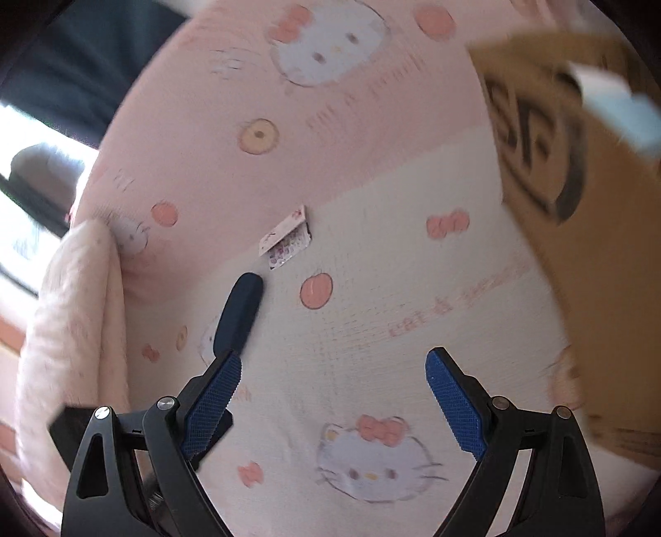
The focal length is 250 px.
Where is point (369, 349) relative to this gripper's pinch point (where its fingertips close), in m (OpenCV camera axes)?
(0.037, 0.035, 0.121)

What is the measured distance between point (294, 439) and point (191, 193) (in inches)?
17.95

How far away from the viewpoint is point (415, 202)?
0.291 meters

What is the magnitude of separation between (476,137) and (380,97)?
0.498 ft

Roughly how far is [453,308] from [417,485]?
170 mm

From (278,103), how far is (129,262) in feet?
1.879

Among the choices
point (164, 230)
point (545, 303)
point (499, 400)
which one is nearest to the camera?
point (499, 400)

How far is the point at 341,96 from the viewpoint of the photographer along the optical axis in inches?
12.20

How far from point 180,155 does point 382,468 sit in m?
0.546

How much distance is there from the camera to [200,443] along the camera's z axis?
6.3 centimetres

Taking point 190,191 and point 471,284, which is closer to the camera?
point 471,284

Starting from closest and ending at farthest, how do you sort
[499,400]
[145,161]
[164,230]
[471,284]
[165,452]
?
[165,452]
[499,400]
[471,284]
[145,161]
[164,230]

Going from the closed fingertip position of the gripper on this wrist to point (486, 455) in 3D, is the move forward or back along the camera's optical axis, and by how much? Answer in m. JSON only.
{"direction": "back", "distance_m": 0.082}

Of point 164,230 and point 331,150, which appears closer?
point 331,150

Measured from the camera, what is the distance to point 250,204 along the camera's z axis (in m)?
0.440

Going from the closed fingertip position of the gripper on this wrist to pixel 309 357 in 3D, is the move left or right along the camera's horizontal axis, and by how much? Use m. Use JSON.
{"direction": "left", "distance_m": 0.029}

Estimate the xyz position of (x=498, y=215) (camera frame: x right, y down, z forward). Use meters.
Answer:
(0.176, -0.068, 0.224)

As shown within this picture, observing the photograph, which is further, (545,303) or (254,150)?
(254,150)

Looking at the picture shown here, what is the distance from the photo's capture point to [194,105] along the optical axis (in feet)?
0.984

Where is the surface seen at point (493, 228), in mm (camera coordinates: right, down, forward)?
(167, -53, 223)

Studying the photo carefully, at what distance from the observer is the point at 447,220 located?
258 millimetres

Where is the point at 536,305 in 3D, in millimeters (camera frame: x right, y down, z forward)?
(181, 23, 171)

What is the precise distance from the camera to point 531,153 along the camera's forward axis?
0.097 meters

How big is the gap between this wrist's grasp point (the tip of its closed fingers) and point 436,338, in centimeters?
13.1

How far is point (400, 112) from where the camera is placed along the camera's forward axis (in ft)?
1.035

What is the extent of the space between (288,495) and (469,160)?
46.9 cm

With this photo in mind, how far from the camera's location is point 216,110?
31.4cm
